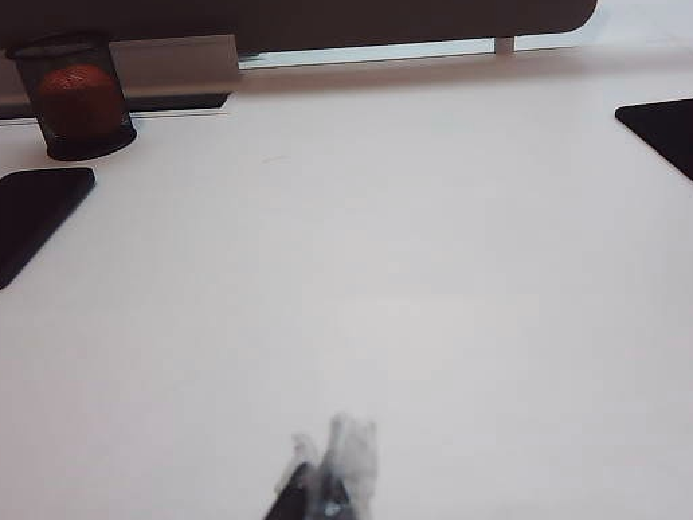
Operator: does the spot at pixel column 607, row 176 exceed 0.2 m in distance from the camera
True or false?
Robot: true
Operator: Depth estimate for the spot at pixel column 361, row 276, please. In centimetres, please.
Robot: The camera is 38.1 cm from the spot at pixel column 361, row 276.
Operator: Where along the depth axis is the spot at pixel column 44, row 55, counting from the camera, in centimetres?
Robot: I'd estimate 54.3 cm.
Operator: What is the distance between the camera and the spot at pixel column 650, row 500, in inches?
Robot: About 9.4 in.
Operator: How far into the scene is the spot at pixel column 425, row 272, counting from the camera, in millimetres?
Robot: Depth: 377 mm.
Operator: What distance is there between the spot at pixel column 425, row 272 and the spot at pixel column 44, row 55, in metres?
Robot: I get 0.399 m.
